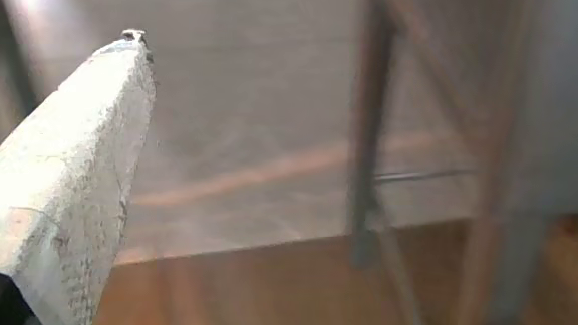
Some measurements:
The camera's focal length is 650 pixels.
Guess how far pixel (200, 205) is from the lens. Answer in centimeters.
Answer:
115.7cm
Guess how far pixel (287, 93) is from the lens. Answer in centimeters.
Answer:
138.4cm
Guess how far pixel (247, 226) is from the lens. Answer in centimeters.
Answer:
112.0cm
